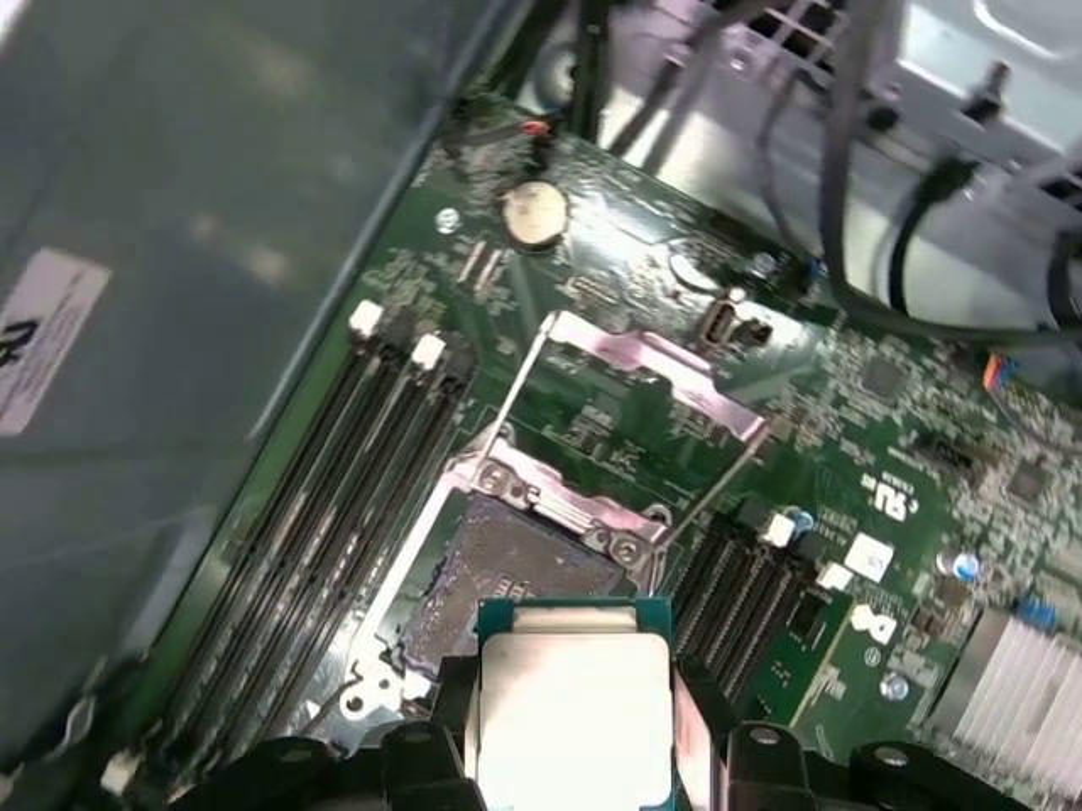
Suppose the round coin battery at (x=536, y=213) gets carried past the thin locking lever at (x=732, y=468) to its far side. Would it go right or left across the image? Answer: right
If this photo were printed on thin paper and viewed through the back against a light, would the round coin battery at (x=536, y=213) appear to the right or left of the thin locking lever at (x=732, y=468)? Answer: right
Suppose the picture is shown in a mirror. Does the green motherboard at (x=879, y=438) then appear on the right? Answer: no
